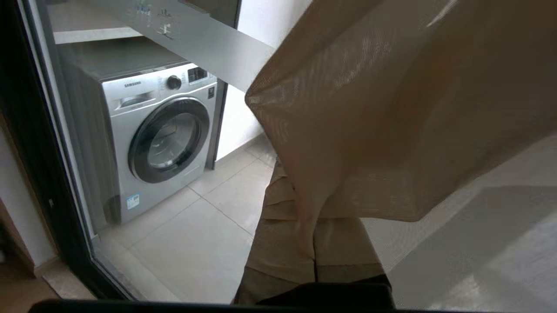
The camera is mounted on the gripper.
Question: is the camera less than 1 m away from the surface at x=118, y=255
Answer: No.

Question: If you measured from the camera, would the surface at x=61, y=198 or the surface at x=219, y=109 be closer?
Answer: The surface at x=61, y=198.

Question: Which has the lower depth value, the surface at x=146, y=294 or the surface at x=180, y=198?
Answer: The surface at x=146, y=294.

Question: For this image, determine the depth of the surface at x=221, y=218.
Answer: 1.64 m.

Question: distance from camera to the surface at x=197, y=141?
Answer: 1.52 m.

